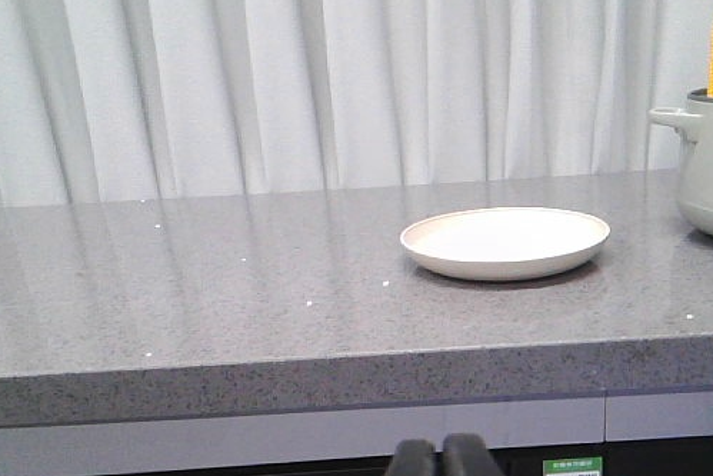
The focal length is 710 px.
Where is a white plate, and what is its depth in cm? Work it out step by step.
Position in the image: (516, 243)
Edges: (402, 243), (602, 243)
Size in the image = 602 - 402 = 200 px
True size ≈ 18.8 cm
Distance = focal length × true size / size in the image = 710 × 18.8 / 200 = 66.7 cm
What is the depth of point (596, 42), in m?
1.028
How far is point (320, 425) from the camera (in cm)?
52.0
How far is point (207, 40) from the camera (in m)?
1.024
